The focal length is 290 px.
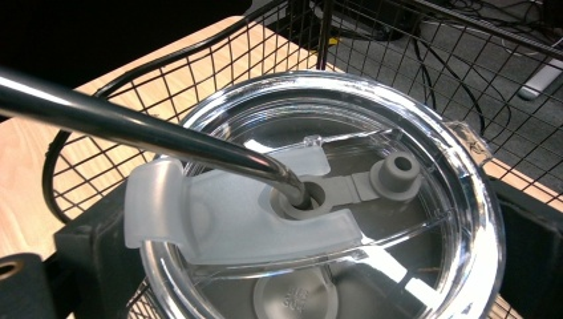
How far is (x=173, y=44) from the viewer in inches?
16.55

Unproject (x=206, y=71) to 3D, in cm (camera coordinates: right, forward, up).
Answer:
(-10.1, 38.9, 11.9)

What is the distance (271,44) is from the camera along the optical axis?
16.34 inches

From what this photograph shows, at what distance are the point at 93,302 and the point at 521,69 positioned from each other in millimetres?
1768

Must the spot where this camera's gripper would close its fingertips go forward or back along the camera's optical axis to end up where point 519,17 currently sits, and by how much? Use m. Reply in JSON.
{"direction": "forward", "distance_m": 1.403}

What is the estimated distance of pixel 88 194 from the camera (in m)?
0.27

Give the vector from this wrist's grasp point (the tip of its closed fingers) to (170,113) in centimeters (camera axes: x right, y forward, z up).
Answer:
(-13.7, 22.3, 5.9)

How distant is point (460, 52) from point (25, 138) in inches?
65.17

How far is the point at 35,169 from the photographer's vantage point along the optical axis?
28.7 centimetres

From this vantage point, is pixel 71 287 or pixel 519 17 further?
pixel 519 17

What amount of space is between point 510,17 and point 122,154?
78.81 inches

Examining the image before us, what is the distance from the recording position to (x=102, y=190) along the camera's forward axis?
10.50 inches

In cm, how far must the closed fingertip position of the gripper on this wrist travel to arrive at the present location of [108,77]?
36.7

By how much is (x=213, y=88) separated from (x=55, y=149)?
0.879 feet

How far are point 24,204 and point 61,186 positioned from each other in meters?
0.03

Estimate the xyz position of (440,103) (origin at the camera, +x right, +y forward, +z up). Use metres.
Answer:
(0.675, 1.217, 0.237)

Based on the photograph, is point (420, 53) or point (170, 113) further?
point (420, 53)

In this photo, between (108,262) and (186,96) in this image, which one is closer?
(108,262)

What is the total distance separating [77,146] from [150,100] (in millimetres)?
93

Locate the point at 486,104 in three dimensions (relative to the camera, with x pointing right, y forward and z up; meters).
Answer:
(0.863, 1.201, 0.229)

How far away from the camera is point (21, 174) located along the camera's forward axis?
11.18 inches

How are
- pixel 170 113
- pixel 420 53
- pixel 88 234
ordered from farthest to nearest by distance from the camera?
pixel 420 53 > pixel 170 113 > pixel 88 234

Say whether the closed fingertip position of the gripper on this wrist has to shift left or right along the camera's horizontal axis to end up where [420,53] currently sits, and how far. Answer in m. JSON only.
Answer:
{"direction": "right", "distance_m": 0.663}

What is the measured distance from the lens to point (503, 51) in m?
1.40

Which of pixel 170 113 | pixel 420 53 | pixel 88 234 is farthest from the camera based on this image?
pixel 420 53

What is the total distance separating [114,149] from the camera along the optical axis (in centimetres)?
30.0

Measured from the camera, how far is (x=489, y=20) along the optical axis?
1519 mm
